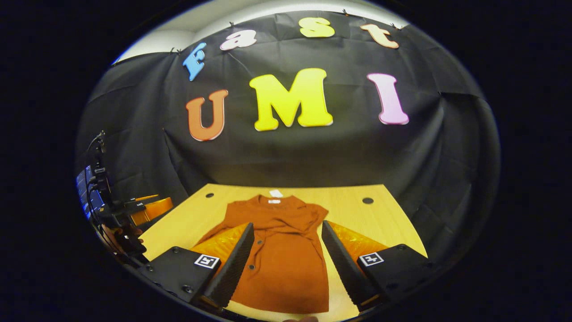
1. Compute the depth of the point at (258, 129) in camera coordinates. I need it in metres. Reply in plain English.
Relative to the camera, the point at (258, 129) sits at a depth of 0.681 m.
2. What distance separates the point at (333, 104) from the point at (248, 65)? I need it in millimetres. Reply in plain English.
The direct distance between the point at (333, 104) and the point at (248, 65) works out to 521 mm.
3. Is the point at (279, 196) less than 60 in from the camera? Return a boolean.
true
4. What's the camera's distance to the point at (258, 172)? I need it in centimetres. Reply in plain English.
The camera sees the point at (258, 172) at a depth of 76.6 cm.
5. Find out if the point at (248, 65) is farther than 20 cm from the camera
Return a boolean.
true
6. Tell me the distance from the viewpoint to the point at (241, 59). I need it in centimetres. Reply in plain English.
Seen from the camera, the point at (241, 59) lies at a depth of 56.9 cm.
